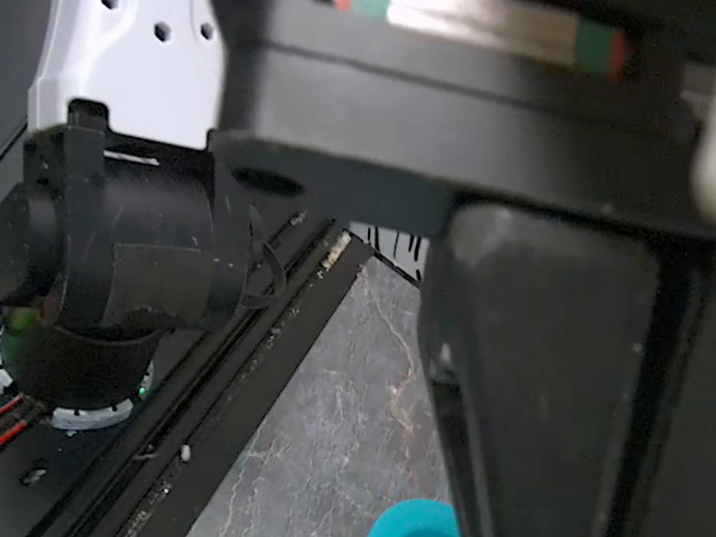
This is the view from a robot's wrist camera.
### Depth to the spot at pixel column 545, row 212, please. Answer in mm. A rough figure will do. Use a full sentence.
The estimated depth of the spot at pixel column 545, row 212 from the camera is 75 mm.

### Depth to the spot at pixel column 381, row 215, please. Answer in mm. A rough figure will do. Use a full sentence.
The estimated depth of the spot at pixel column 381, row 215 from the camera is 86 mm.

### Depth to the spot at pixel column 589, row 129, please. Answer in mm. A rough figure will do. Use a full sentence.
The estimated depth of the spot at pixel column 589, row 129 from the camera is 75 mm.

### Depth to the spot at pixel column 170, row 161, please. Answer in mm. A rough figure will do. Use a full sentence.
The estimated depth of the spot at pixel column 170, row 161 from the camera is 318 mm.

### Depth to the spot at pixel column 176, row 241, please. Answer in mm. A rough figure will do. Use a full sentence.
The estimated depth of the spot at pixel column 176, row 241 from the camera is 310 mm.

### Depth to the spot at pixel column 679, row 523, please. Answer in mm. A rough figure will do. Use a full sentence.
The estimated depth of the spot at pixel column 679, row 523 from the camera is 76 mm.

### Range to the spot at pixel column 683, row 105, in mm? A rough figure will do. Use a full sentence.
The spot at pixel column 683, row 105 lies at roughly 76 mm from the camera.

